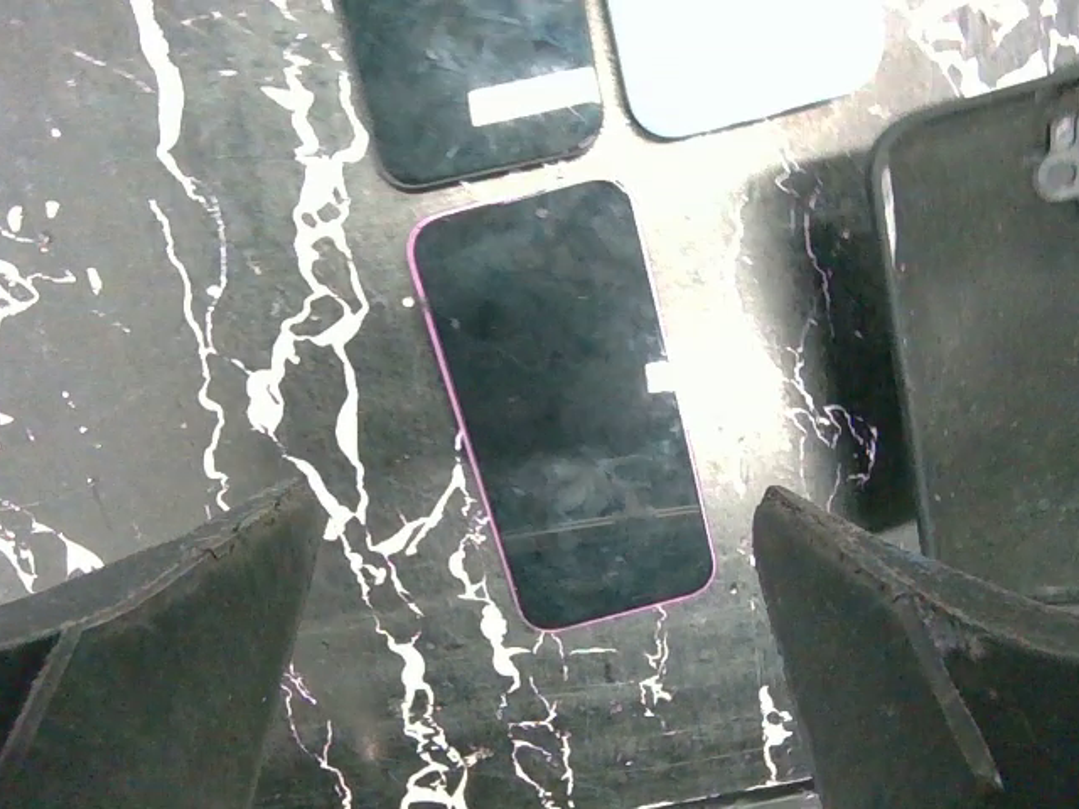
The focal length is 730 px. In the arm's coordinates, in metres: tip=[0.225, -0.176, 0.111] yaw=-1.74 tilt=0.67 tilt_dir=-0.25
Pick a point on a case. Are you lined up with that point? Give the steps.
Case: pixel (1007, 371)
Spot straight below the gripper: (519, 405)
Gap right in the picture ≈ 0.131 m
Gap up in the picture ≈ 0.018 m
Picture right, in the arm's axes = (cos(yaw), sin(yaw)) = (cos(-1.74), sin(-1.74)) = (-0.168, -0.986)
Picture up, in the arm's axes = (-sin(yaw), cos(yaw)) = (0.986, -0.168)
Move = gap right × picture right + gap up × picture up = 0.131 × (-0.168, -0.986) + 0.018 × (0.986, -0.168) = (-0.004, -0.132) m
Target = tip + move = (0.225, -0.176) + (-0.004, -0.132) = (0.221, -0.308) m
Distance to move = √((-0.004)² + (-0.132)²) = 0.132 m
Lined up (within 0.02 m)? 0.132 ≥ 0.02, so no
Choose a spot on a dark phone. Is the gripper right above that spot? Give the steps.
Dark phone: pixel (476, 85)
Spot straight below the gripper: (519, 405)
Gap right in the picture ≈ -0.012 m
Gap up in the picture ≈ 0.098 m
Picture right, in the arm's axes = (cos(yaw), sin(yaw)) = (cos(-1.74), sin(-1.74)) = (-0.168, -0.986)
Picture up, in the arm's axes = (-sin(yaw), cos(yaw)) = (0.986, -0.168)
Move = gap right × picture right + gap up × picture up = -0.012 × (-0.168, -0.986) + 0.098 × (0.986, -0.168) = (0.099, -0.005) m
Target = tip + move = (0.225, -0.176) + (0.099, -0.005) = (0.324, -0.181) m
Distance to move = √(0.099² + (-0.005)²) = 0.099 m
Lined up (within 0.02 m)? 0.099 ≥ 0.02, so no
